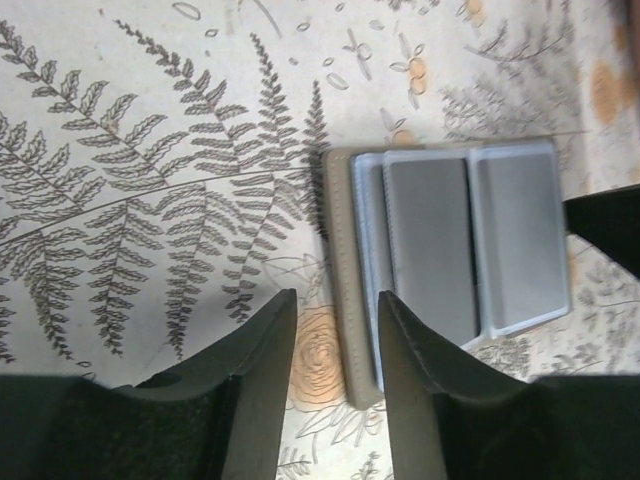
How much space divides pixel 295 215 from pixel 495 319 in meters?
0.118

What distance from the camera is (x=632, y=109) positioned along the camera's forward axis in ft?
1.077

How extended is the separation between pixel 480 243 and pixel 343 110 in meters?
0.091

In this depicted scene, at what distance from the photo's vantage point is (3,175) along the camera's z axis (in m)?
0.114

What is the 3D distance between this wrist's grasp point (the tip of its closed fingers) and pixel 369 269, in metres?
0.026

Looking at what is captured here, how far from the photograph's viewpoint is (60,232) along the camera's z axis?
0.395ft

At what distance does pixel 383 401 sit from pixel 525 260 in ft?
0.352

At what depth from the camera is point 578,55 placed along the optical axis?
0.922 feet

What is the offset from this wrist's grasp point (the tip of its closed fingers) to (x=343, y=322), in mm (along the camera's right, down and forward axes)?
(3, 12, 18)

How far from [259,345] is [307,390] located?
0.075 m

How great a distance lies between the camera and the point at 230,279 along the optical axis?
0.147 meters

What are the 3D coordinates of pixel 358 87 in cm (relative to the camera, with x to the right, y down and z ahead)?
(1.6, -6.3, 17.7)

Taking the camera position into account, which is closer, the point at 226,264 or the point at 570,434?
the point at 570,434

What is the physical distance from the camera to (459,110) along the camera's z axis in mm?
212

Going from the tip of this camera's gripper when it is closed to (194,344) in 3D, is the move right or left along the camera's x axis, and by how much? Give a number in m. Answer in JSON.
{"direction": "left", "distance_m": 0.046}

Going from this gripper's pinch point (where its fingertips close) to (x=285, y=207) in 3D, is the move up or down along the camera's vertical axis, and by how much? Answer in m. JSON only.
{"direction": "up", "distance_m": 0.032}

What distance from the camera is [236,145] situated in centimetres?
14.8

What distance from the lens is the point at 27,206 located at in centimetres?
11.6

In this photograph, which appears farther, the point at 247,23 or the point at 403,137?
the point at 403,137

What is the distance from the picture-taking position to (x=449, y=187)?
0.190 meters

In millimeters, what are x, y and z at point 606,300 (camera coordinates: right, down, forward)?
(210, 44, 301)

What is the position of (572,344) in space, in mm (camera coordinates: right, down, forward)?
(167, 69, 272)

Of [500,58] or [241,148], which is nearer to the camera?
[241,148]

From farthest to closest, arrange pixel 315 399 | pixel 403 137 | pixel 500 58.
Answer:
pixel 500 58, pixel 403 137, pixel 315 399

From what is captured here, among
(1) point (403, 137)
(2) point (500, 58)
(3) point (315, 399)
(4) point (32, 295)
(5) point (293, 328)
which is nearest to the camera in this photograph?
(4) point (32, 295)

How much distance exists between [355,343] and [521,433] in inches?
5.36
